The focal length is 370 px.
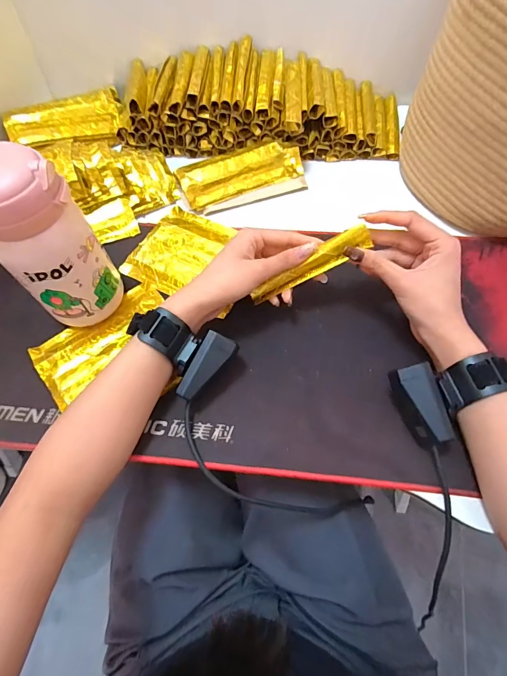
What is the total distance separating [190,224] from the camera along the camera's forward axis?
0.478 m

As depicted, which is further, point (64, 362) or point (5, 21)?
point (5, 21)

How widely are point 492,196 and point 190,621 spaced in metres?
0.574

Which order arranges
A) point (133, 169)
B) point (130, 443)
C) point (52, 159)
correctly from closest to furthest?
point (130, 443) → point (52, 159) → point (133, 169)

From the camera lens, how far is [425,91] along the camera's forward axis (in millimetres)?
450

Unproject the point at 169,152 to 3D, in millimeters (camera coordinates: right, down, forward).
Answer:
(-126, -277, 548)

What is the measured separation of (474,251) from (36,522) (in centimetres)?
51.2

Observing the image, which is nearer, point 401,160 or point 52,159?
point 52,159

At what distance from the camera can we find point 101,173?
18.51 inches

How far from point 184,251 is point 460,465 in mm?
373

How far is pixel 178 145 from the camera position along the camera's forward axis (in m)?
0.540

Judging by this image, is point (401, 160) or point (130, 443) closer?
point (130, 443)

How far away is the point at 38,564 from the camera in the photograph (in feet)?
0.840

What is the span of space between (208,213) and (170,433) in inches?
11.53

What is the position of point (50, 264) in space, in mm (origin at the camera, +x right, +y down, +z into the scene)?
(-179, -65, 323)

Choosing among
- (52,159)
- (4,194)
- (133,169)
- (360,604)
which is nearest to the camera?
(4,194)

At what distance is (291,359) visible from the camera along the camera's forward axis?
38.6cm

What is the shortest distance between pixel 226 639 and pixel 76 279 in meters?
0.348

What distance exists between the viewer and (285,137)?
0.512 meters

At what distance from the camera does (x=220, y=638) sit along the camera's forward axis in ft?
1.032

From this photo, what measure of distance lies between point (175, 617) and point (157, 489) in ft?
0.469

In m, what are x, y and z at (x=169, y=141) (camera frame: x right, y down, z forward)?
(-0.123, -0.286, 0.533)

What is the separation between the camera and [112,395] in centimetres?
31.2
